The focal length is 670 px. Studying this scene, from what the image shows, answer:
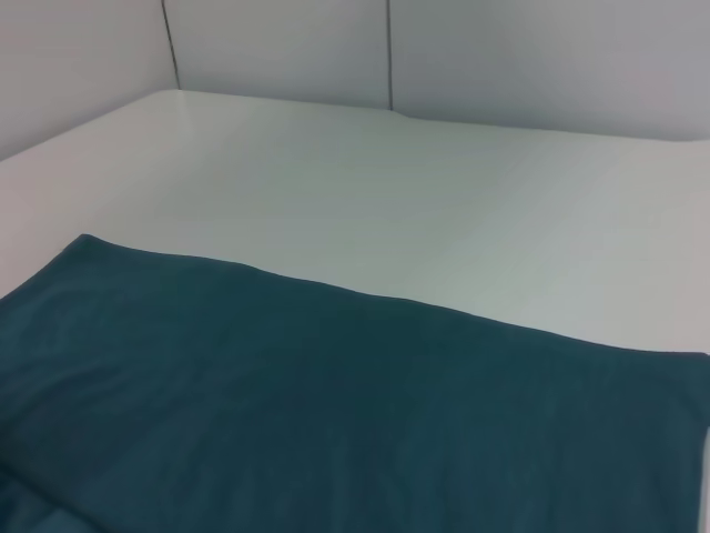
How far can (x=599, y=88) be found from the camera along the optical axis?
0.775 metres

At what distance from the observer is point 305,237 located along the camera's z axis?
0.617 m

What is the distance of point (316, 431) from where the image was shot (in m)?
0.403

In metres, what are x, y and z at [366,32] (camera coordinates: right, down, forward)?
(0.007, -0.305, 0.871)

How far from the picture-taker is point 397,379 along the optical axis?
438 mm

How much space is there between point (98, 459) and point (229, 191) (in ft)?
1.224

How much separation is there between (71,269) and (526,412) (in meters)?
0.400

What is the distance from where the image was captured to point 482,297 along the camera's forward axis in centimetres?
51.5

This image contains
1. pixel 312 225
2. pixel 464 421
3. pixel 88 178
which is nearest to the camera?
pixel 464 421

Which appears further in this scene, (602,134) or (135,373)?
(602,134)

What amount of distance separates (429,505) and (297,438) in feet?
0.296

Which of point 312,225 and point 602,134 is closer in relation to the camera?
point 312,225

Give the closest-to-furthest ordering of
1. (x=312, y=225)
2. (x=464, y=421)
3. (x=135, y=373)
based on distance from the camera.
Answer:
1. (x=464, y=421)
2. (x=135, y=373)
3. (x=312, y=225)

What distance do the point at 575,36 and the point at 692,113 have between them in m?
0.154

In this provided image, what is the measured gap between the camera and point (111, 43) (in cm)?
95.4

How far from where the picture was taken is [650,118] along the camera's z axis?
767mm

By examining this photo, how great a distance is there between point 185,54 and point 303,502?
0.848 m

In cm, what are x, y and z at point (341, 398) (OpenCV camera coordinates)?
(-1.3, 8.2, 42.6)

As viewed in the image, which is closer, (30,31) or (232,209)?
(232,209)

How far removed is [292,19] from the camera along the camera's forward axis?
915 mm

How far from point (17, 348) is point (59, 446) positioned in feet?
0.403

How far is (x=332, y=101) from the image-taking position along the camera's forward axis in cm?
94.9

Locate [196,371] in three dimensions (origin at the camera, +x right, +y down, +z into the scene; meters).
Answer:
(-0.112, 0.069, 0.459)
